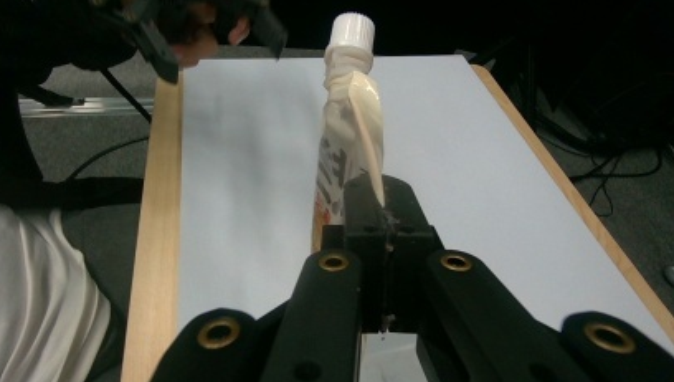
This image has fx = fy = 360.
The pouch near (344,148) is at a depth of 12.7 cm.
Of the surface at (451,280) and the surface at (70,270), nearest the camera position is the surface at (451,280).
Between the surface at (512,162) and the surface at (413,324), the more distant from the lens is the surface at (512,162).
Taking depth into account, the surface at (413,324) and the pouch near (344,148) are 6.5 cm apart.
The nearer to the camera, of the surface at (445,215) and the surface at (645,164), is the surface at (445,215).
